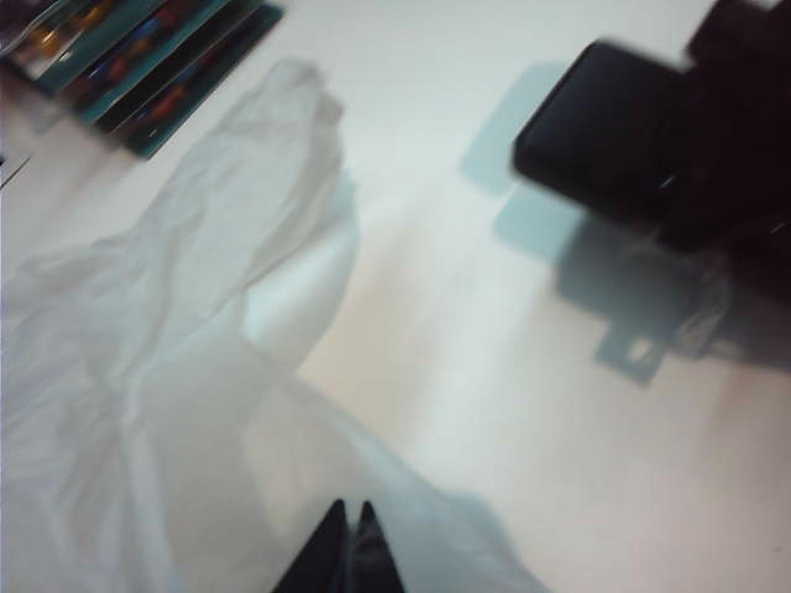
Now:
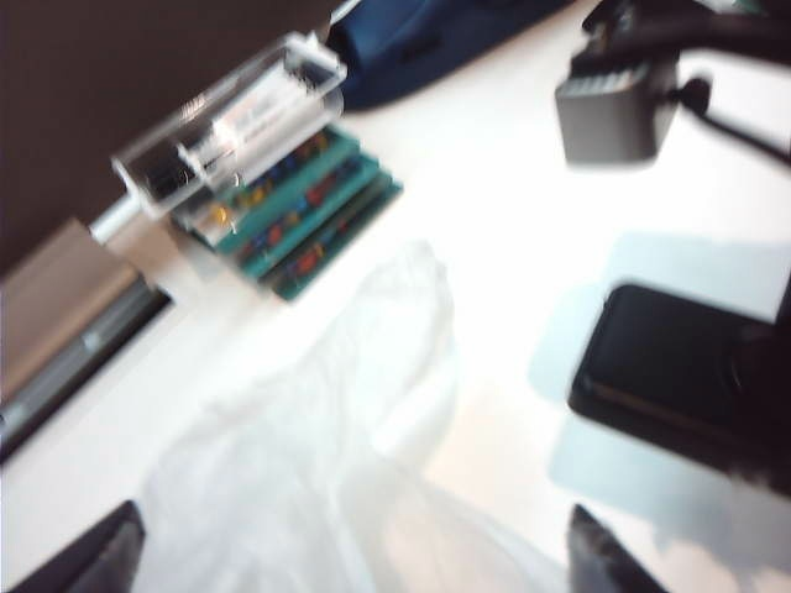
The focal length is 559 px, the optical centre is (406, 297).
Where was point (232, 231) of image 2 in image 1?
[59, 59]
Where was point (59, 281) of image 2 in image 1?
out of view
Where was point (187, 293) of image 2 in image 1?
[16, 147]
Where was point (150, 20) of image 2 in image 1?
out of view
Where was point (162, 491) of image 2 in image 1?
out of view
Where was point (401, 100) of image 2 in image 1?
out of view
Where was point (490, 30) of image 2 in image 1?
out of view
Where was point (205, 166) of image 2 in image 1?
out of view
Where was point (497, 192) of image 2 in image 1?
[400, 17]
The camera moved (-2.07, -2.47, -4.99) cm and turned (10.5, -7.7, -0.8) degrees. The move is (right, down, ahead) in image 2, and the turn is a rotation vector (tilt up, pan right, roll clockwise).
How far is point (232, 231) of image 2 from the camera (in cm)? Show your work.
In image 1: (59, 59)
Lens distortion: small
Corrected for the turn = (59, 59) rotated by (-10.5, 7.7, 0.8) degrees = (173, 180)
Parallax in x = 173 - 232 = -59 px
Pixels from centre = 173 - 406 = -233 px
Depth = (focal length × move right - pixels from centre × move ahead) / parallax = (559 × (-2.07) - (-233) × (-4.99)) / (-59) = (-1157.13 - 1162.67) / (-59) = -2319.8 / (-59) = 39.3 cm
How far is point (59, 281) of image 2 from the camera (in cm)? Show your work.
In image 1: out of view, so can't triangulate
Depth ≈ 45.8 cm
